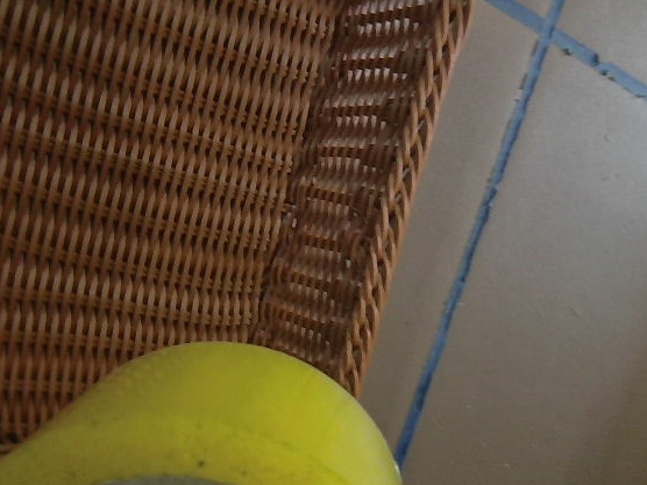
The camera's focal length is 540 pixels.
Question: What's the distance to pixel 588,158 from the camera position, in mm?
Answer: around 372 millimetres

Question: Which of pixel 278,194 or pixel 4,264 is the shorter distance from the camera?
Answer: pixel 4,264

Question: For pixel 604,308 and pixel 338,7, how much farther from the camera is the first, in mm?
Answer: around 122 millimetres

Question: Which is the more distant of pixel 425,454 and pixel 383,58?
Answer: pixel 425,454

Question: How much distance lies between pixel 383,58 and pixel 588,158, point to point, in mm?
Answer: around 193 millimetres

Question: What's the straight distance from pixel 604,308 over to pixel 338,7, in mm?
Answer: around 294 millimetres

